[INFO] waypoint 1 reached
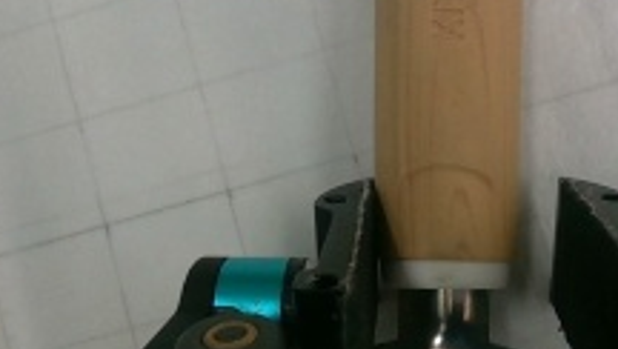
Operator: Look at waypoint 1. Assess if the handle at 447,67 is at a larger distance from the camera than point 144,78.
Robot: no
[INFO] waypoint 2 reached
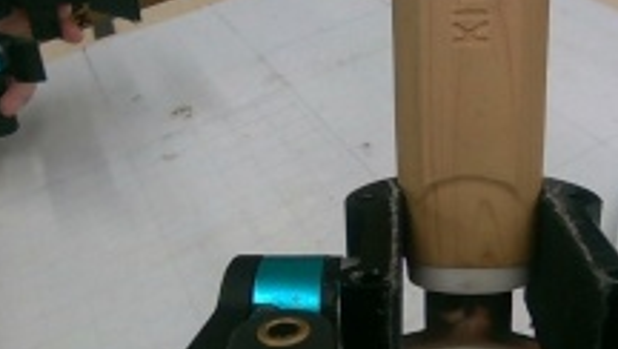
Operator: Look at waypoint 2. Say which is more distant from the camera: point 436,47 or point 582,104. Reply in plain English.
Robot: Measured from the camera, the farther of point 436,47 and point 582,104 is point 582,104.
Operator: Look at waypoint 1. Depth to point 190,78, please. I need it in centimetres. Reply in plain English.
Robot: Relative to the camera, point 190,78 sits at a depth of 11.7 centimeters.
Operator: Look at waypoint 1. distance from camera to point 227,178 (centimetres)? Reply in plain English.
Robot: Point 227,178 sits 11.4 centimeters from the camera.
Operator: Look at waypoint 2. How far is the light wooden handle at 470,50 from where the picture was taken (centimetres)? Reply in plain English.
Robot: The distance between the lens and the light wooden handle at 470,50 is 9.3 centimeters.
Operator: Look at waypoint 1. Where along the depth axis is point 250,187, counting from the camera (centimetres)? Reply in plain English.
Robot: Looking through the camera, point 250,187 is about 11.3 centimeters away.
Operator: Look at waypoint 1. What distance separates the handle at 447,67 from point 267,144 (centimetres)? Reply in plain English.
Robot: A straight line from the handle at 447,67 to point 267,144 would be 3.9 centimeters long.
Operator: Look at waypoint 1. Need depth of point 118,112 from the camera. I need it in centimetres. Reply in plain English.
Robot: Point 118,112 sits 11.9 centimeters from the camera.
